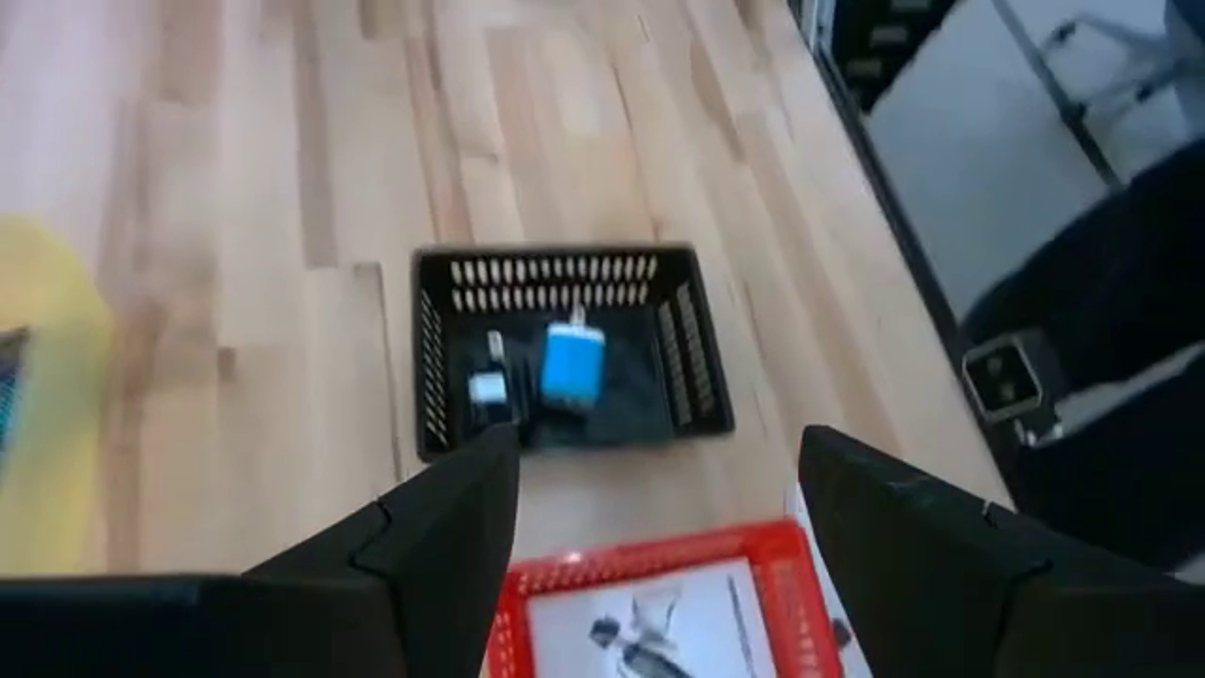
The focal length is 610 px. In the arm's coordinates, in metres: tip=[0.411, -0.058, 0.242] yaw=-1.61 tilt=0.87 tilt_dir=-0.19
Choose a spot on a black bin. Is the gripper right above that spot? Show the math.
Black bin: at (509, 290)
Where the gripper would land: (550, 596)
Offset right in the picture ≈ -0.033 m
Offset up in the picture ≈ 0.163 m
Picture right, in the arm's axes = (cos(yaw), sin(yaw)) = (cos(-1.61), sin(-1.61)) = (-0.039, -0.999)
Picture up, in the arm's axes = (-sin(yaw), cos(yaw)) = (0.999, -0.039)
Move = offset right · picture right + offset up · picture up = -0.033 · (-0.039, -0.999) + 0.163 · (0.999, -0.039) = (0.164, 0.027) m
New position = tip + move = (0.411, -0.058) + (0.164, 0.027) = (0.575, -0.031) m
Distance to move = √(0.164² + 0.027²) = 0.166 m
Lined up (within 0.02 m)? 0.166 ≥ 0.02, so no
